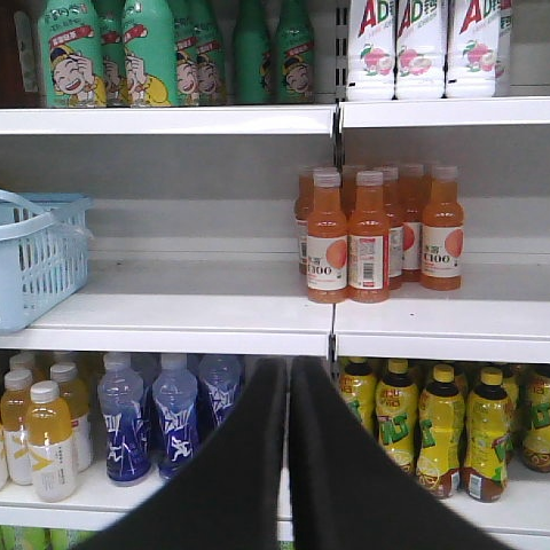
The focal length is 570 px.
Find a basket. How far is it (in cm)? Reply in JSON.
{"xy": [6, 254], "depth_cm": 74.2}
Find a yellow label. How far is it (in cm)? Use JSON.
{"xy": [395, 403], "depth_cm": 87.3}
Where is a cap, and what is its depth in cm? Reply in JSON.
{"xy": [44, 392], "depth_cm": 85.7}
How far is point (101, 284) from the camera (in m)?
0.974
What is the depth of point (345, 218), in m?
0.848
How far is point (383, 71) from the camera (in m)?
0.738
